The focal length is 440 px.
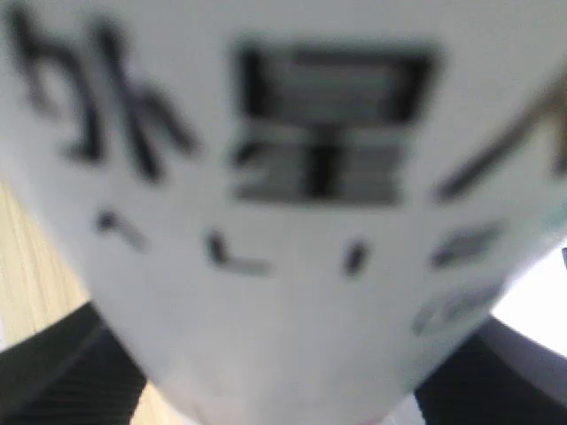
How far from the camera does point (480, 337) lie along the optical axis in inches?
3.22

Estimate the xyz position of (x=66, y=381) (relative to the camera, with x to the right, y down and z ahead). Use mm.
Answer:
(-32, 27, 65)

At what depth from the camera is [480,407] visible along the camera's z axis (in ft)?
0.243

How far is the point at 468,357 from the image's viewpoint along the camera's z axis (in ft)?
0.260

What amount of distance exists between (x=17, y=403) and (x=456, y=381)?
0.073 m

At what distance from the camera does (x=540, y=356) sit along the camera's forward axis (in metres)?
0.075

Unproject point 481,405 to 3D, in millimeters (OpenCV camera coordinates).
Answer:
(33, 35, 74)

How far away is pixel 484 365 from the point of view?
0.241 feet

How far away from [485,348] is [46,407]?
0.070 m

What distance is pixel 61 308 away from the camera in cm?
33.0

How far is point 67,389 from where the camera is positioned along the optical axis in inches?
2.55

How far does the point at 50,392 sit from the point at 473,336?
0.071 m

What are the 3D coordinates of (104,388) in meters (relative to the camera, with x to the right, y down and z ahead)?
(-0.032, 0.035, 0.080)

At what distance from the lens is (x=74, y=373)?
0.222ft

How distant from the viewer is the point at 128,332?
82mm
